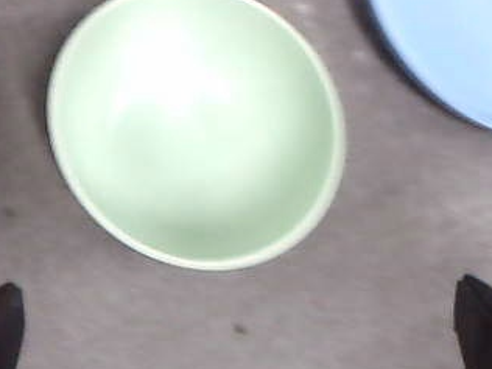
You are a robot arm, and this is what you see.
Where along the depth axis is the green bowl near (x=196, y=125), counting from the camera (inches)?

14.3 inches

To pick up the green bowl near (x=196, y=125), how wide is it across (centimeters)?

13.8 centimeters

